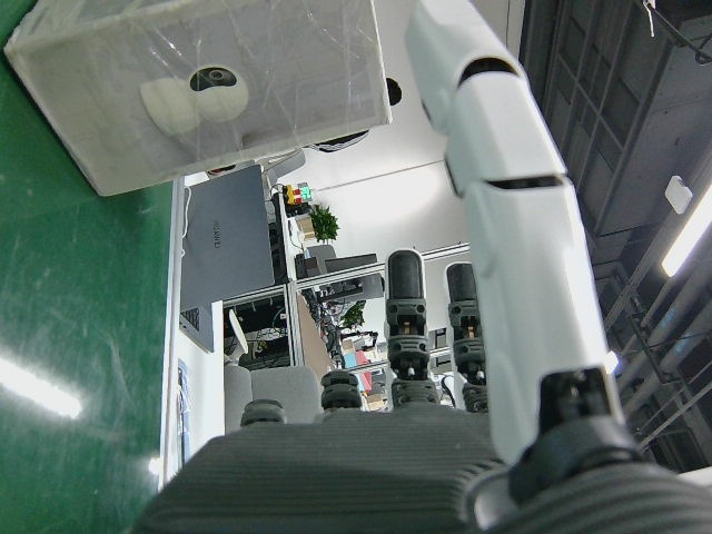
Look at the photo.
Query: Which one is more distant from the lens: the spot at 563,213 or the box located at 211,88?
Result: the box located at 211,88
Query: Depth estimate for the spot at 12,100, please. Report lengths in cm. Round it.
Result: roughly 22 cm
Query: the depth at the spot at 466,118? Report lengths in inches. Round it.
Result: roughly 5 in
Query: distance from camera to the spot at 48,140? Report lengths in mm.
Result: roughly 246 mm
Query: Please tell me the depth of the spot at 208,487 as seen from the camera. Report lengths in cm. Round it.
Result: roughly 10 cm
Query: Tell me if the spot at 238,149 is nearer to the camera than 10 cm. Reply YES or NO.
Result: NO
